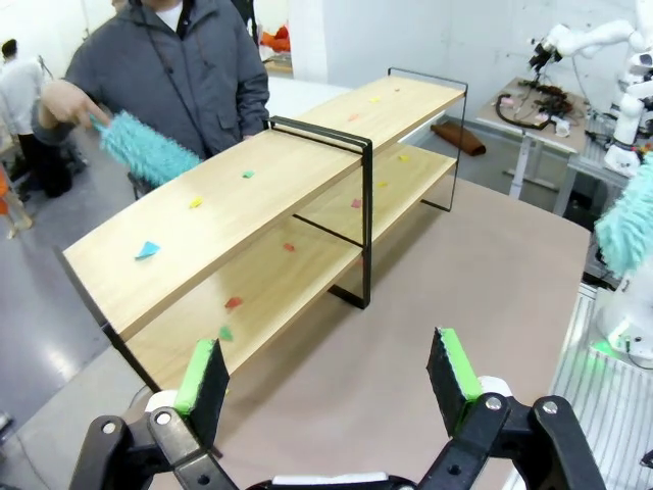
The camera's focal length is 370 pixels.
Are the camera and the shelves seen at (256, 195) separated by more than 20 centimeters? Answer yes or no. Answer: yes
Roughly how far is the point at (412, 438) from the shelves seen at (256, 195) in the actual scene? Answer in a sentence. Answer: The point at (412, 438) and the shelves seen at (256, 195) sit about 44 centimeters from each other.
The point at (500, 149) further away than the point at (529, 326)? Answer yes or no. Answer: yes
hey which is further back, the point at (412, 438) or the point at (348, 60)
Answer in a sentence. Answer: Between the point at (348, 60) and the point at (412, 438), the one that lies farther from the camera is the point at (348, 60).
